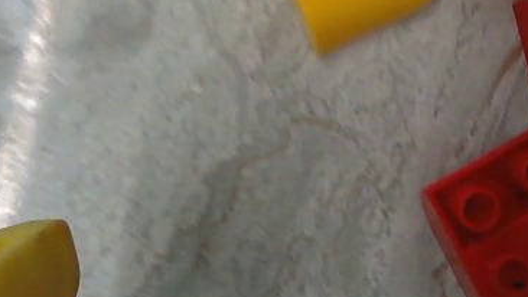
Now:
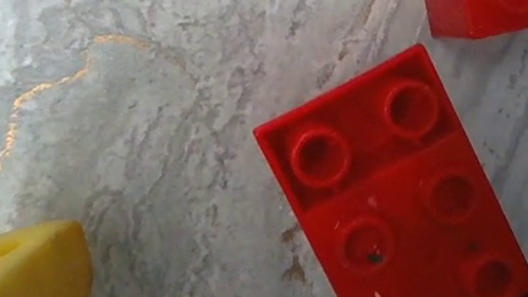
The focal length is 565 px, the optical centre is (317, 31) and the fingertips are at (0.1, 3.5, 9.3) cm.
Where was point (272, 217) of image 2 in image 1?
[424, 258]
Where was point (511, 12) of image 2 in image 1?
out of view
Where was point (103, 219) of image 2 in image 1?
[299, 259]
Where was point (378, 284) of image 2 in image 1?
out of view
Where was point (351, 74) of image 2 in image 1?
[480, 146]
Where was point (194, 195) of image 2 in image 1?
[366, 241]
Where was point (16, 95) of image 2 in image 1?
[239, 165]
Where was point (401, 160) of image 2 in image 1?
out of view
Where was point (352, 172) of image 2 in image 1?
[501, 220]
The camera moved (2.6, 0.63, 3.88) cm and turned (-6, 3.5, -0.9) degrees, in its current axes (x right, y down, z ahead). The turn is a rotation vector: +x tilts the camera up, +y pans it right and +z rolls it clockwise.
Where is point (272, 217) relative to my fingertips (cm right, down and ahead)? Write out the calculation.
Same point in image 1: (424, 258)
Lens distortion: small
With the camera's turn undone = (424, 258) rotated by (6, -3.5, 0.9) degrees = (383, 191)
Parallax in x = 383 − 272 = 111 px
Pixels from centre = 383 − 317 = 66 px
Depth = (focal length × move right − pixels from centre × move ahead) ÷ parallax = (565 × 2.6 − 66 × 3.88) ÷ 111 = (1469 − 256.08) ÷ 111 = 1212.92 ÷ 111 = 10.9 cm
Right of the camera = (x − centre x) × depth ÷ focal length = (272 − 317) × 10.9 ÷ 565 = -0.9 cm
Down from the camera = (y − centre y) × depth ÷ focal length = (217 − 31) × 10.9 ÷ 565 = 3.6 cm
From the fingertips = (right, down, depth) − fingertips = (-0.9, 3.6, 10.9) − (0.1, 3.5, 9.3) = (-1.0, 0.1, 1.6) cm
Between the fingers? maybe
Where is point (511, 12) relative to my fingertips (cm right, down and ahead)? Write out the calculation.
Same point in image 1: out of view, so can't triangulate
Depth by eye ≈ 9.2 cm
Right of the camera = (x − centre x) × depth ÷ focal length = (511 − 317) × 9.2 ÷ 565 = 3.2 cm
Down from the camera = (y − centre y) × depth ÷ focal length = (12 − 31) × 9.2 ÷ 565 = -0.3 cm
From the fingertips = (right, down, depth) − fingertips = (3.2, -0.3, 9.2) − (0.1, 3.5, 9.3) = (3.1, -3.8, -0.1) cm
Between the fingers? no
